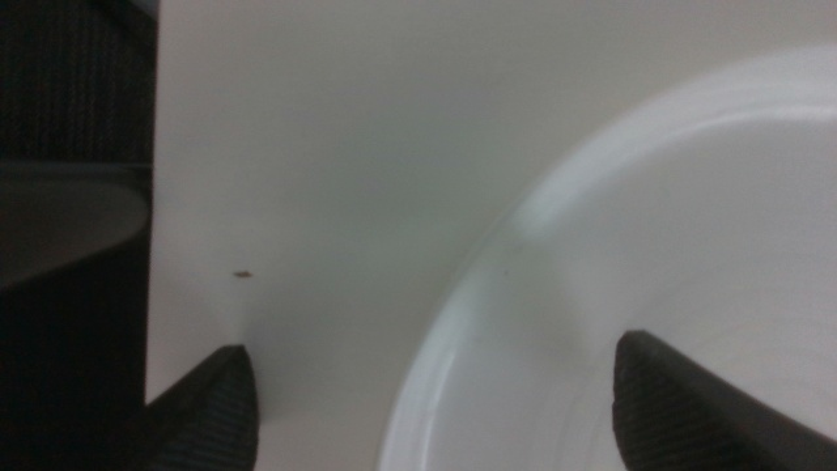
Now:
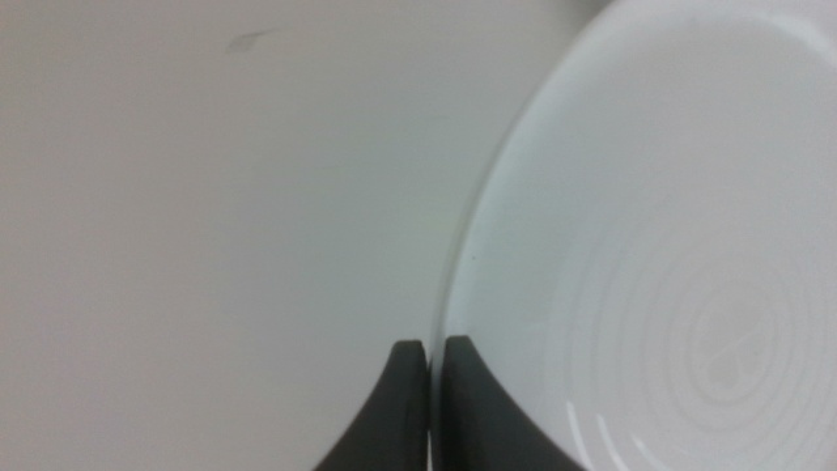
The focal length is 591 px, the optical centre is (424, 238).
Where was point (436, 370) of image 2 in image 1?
on the gripper
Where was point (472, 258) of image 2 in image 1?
moved
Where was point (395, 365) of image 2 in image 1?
on the gripper
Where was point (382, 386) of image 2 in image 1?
on the gripper
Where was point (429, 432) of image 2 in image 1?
on the gripper
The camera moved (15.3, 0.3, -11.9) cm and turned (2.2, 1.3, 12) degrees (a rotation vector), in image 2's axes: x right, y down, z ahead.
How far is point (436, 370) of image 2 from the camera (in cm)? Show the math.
In image 1: it moves with the camera, so can't triangulate
Depth ≈ 11.8 cm
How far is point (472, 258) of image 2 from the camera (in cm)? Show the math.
In image 1: it moved, so can't triangulate
Depth ≈ 12.5 cm
